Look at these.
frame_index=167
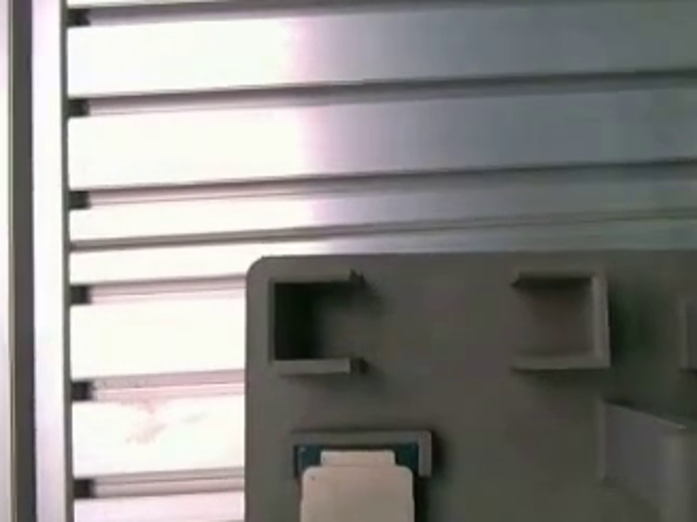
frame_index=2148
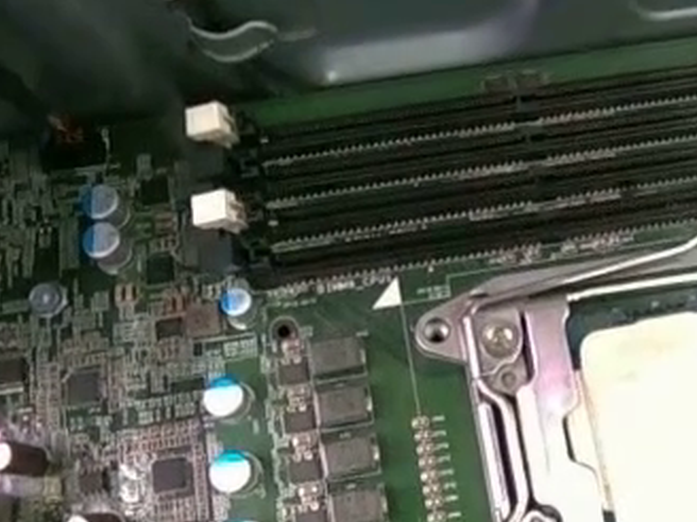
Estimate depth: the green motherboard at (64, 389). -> 0.188 metres.
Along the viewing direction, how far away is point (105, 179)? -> 0.203 metres.
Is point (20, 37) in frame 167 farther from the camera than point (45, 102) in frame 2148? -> Yes.
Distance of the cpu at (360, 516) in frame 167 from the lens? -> 0.322 metres.
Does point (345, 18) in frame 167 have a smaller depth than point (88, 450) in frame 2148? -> No.
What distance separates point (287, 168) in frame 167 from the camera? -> 0.361 metres.
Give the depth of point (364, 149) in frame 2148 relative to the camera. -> 0.198 metres.
